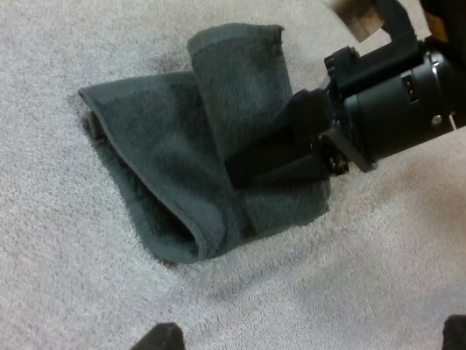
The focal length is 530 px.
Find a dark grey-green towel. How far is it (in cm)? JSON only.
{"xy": [164, 132], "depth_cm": 36.7}
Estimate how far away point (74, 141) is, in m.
0.34
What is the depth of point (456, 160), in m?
0.58
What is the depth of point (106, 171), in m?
0.35
